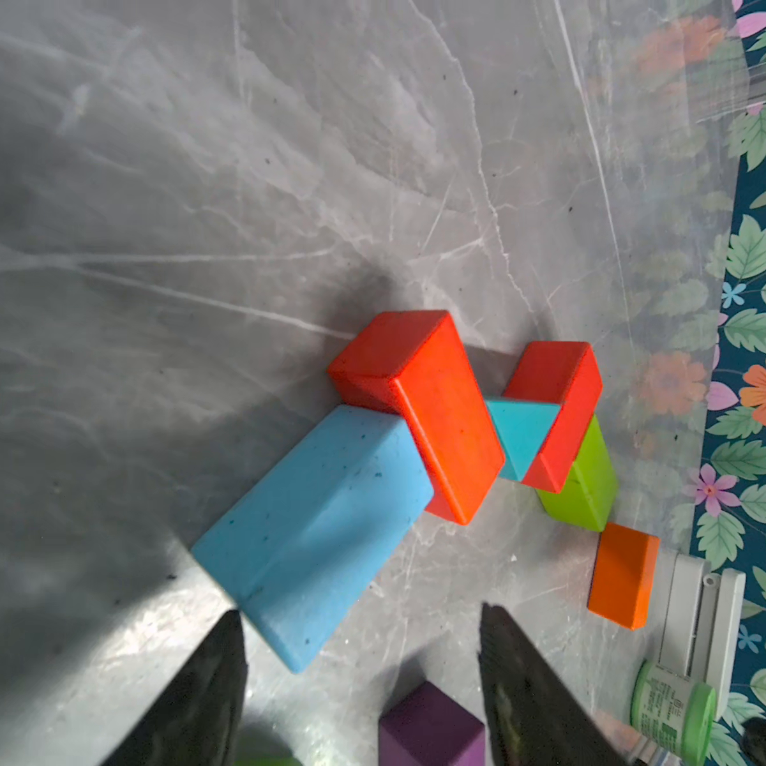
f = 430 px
What's the left/right, up/down, in/out move that gets the jaws onto the light blue block at (x=297, y=549) in cm?
1.8 cm to the left, 1.4 cm up, 0.8 cm forward
